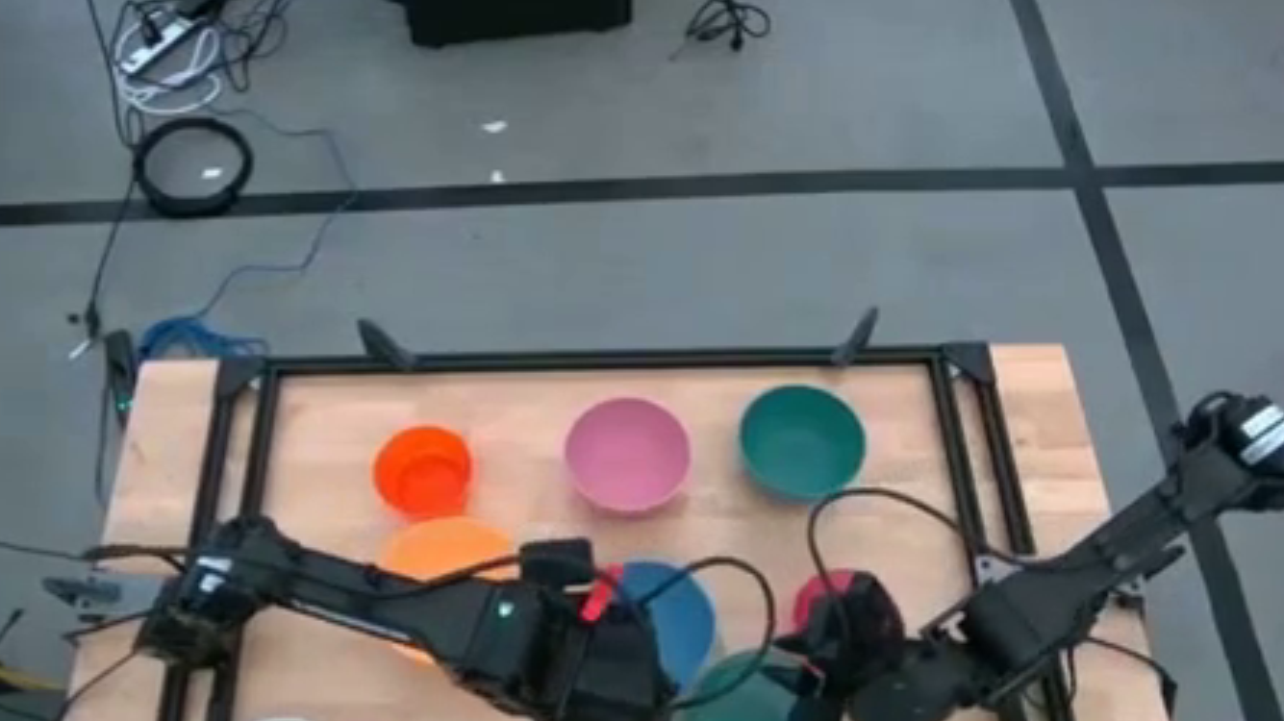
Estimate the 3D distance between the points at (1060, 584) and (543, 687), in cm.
40.5
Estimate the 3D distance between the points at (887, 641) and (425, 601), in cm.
41.5
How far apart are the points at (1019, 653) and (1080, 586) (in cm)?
6.8
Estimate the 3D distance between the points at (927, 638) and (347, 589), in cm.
44.8
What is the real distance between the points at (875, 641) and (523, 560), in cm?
31.5
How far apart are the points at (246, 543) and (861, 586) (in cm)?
54.0
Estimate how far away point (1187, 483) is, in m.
0.68
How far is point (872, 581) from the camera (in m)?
0.86
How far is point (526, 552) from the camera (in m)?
0.76
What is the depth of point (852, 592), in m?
0.86
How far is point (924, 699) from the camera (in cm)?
68.4
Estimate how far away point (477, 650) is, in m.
0.58
